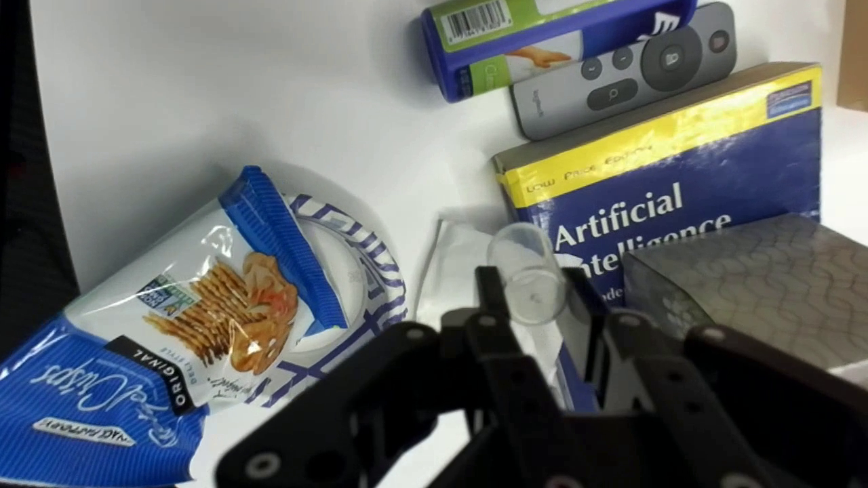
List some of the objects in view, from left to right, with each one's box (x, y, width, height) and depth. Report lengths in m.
blue pretzel crisps bag: [0, 167, 406, 320], 0.273 m
paper plate: [246, 195, 162, 212], 0.337 m
white napkin: [416, 220, 147, 165], 0.340 m
purple plastic container: [421, 0, 275, 102], 0.240 m
blue book: [493, 62, 328, 348], 0.286 m
gray remote control: [511, 2, 225, 138], 0.299 m
gray patterned box: [624, 215, 244, 171], 0.240 m

